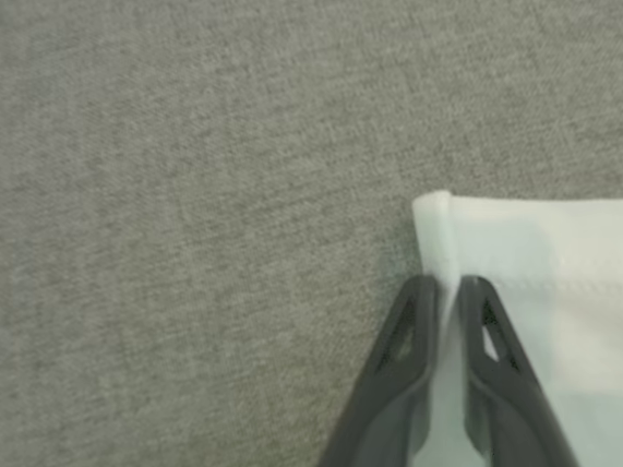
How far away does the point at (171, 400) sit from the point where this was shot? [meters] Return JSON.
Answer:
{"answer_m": 0.108}
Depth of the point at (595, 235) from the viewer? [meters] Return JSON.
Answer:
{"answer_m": 0.100}
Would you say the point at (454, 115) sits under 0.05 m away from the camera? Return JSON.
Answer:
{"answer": false}
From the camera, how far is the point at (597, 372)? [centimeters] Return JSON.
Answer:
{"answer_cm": 9.4}
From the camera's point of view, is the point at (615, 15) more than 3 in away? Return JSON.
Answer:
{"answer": true}
